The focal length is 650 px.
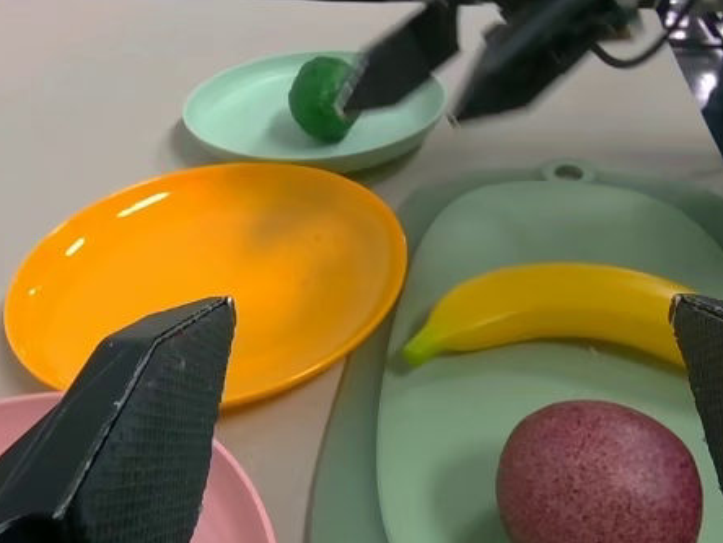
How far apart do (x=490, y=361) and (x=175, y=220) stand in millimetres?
211

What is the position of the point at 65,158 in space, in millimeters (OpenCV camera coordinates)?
(-213, -81, 464)

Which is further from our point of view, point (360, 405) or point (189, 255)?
point (189, 255)

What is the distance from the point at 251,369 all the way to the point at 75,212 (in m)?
0.193

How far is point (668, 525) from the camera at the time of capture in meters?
0.171

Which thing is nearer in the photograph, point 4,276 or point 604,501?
point 604,501

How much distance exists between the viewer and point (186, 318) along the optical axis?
8.8 cm

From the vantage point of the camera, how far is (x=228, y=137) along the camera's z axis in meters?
0.466

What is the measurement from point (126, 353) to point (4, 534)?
0.93 inches

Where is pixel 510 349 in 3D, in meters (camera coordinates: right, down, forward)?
(0.067, 0.035, 0.280)

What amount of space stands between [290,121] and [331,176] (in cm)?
12.5

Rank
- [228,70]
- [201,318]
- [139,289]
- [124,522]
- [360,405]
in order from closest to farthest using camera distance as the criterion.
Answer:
[124,522] → [201,318] → [360,405] → [139,289] → [228,70]

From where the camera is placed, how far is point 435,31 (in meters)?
0.286

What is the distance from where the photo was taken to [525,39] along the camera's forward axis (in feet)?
0.683

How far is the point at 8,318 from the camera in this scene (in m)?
0.300

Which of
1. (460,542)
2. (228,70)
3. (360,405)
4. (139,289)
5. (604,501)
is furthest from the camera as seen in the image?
(228,70)

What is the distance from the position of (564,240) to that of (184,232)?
0.711 ft

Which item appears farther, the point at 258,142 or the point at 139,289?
the point at 258,142

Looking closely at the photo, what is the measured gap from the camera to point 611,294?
10.82 inches

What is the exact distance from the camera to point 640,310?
0.269 metres

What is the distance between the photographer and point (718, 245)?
33.3 centimetres

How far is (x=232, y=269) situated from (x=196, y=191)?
7.9 cm

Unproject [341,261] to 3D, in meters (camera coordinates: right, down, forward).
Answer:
(-0.010, -0.005, 0.336)
